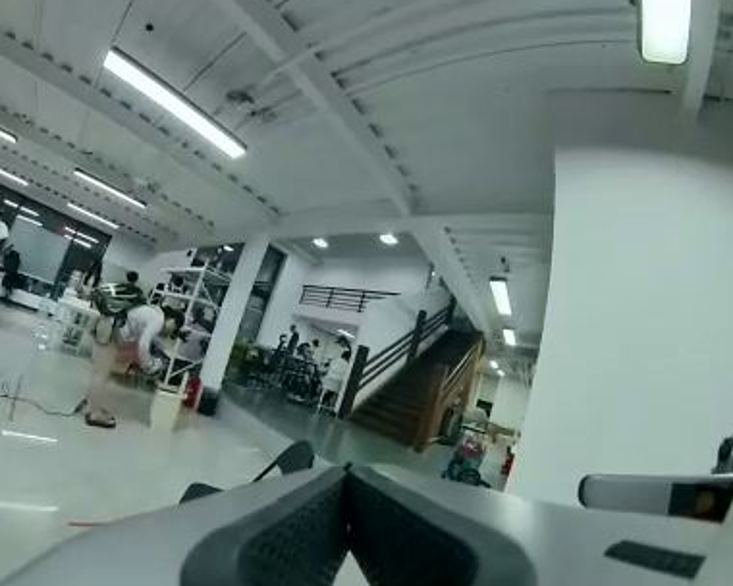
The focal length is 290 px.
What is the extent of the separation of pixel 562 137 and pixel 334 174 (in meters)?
2.00

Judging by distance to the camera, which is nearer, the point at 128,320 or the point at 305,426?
the point at 128,320

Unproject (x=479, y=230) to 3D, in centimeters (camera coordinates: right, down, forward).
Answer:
(115.9, -65.5, 292.9)

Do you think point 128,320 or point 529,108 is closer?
point 529,108

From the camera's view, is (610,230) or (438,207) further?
(438,207)

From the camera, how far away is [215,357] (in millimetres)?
3558

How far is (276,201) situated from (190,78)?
1.85 metres

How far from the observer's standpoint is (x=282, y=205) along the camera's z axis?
3.61 meters

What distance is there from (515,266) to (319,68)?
2935 millimetres

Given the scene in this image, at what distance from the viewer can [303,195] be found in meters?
3.29

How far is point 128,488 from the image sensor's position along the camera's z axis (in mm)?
1211

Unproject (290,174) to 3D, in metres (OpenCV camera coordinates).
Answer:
(-0.779, -1.256, 2.917)

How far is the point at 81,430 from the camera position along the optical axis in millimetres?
1528

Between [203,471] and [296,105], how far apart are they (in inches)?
115.11

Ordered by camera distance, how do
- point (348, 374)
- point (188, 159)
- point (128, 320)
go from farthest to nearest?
point (348, 374) → point (188, 159) → point (128, 320)

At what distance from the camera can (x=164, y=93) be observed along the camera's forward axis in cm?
145.1

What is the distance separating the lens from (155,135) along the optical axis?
2401 mm

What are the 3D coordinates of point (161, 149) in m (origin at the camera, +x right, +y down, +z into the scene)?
(-2.074, -1.541, 2.482)

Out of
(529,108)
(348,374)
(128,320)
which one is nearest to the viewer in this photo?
(529,108)

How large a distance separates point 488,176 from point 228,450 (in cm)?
339.4

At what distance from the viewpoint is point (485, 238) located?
9.944ft

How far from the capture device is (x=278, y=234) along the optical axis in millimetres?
3862

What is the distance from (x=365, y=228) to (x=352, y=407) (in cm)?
294.1
